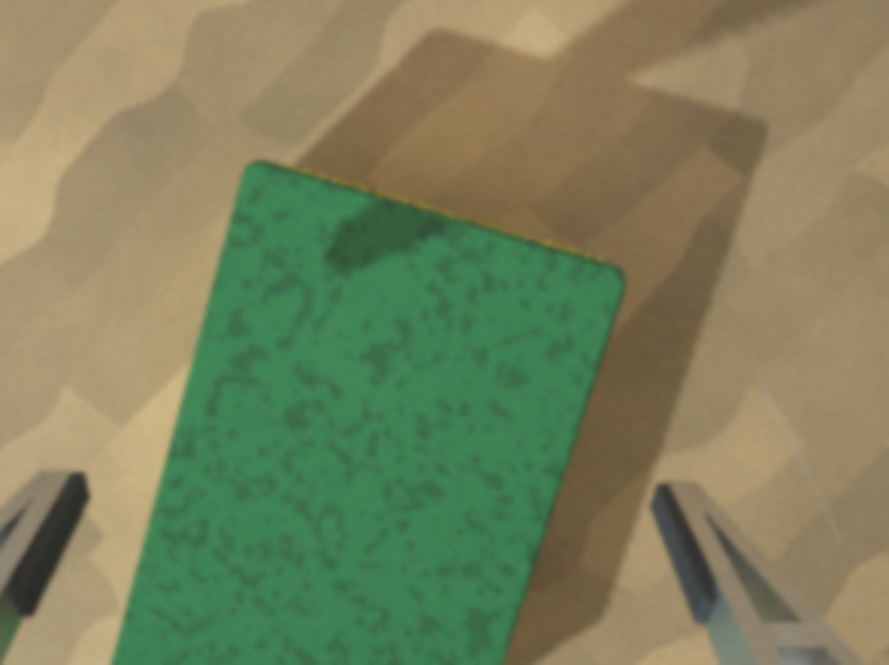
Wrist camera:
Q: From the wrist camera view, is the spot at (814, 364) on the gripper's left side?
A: No.
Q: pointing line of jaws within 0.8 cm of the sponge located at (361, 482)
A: No.
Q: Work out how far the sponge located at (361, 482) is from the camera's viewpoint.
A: 13.6 cm.
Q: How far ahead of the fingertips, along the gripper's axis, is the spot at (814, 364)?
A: 4.3 cm.
